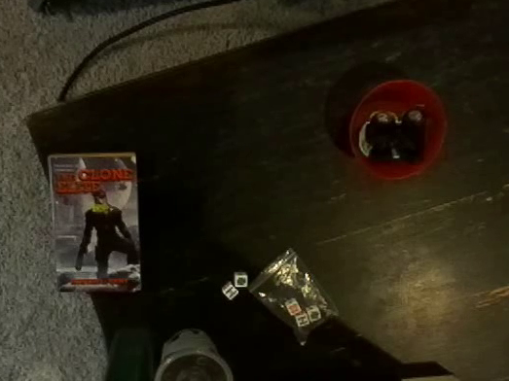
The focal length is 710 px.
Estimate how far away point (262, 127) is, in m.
0.905
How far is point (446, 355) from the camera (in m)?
1.007
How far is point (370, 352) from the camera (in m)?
0.998
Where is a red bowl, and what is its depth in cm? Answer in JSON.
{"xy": [398, 94], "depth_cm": 86.4}
